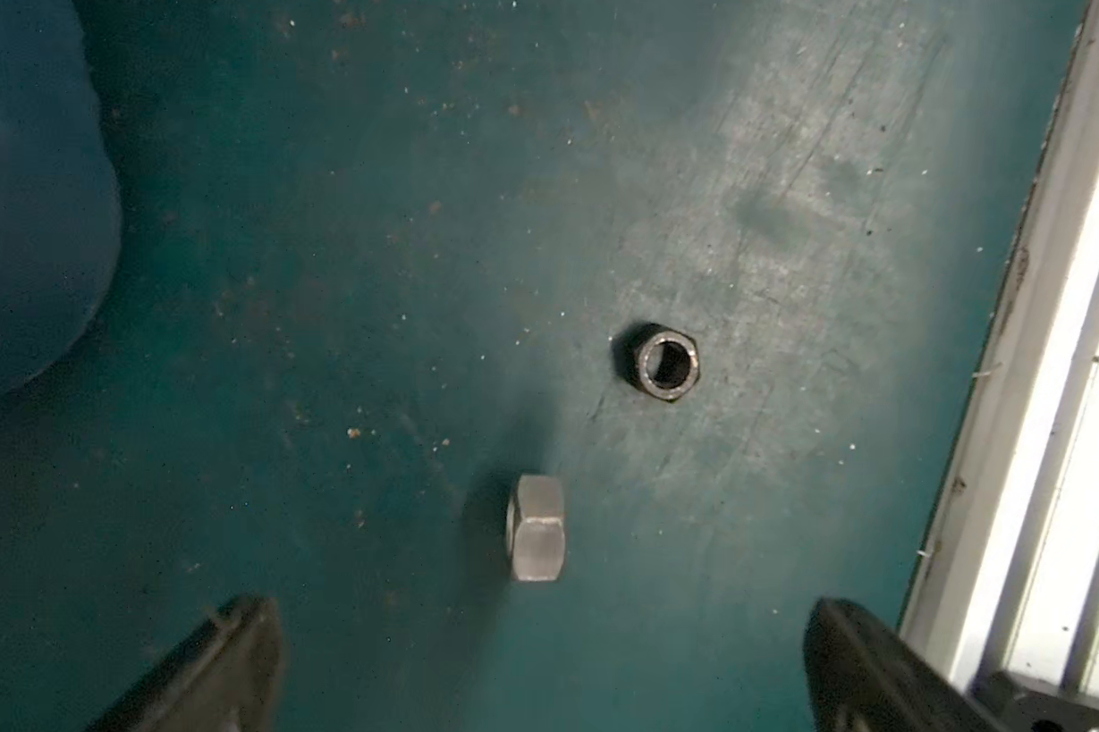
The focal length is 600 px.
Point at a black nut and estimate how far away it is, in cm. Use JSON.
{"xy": [661, 366], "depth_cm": 16.6}
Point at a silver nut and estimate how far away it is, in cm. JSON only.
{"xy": [536, 542], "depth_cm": 14.2}
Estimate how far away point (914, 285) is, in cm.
17.9
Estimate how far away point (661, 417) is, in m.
0.169
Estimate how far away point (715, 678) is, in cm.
17.3
